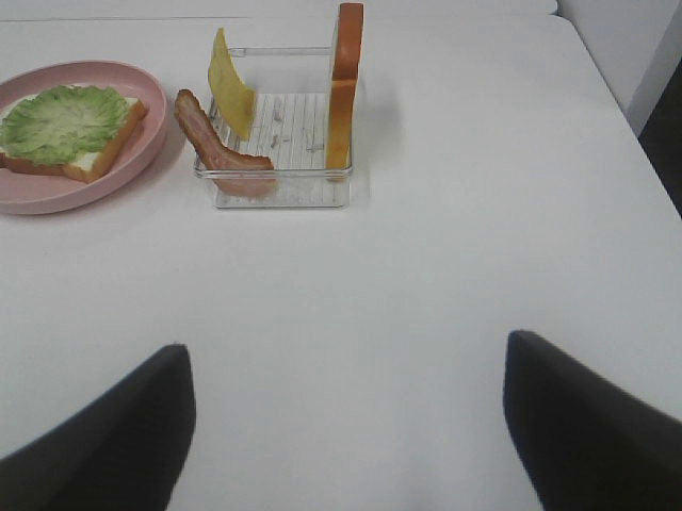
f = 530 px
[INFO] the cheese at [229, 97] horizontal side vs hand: left
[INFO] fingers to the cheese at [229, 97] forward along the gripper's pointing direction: 433mm
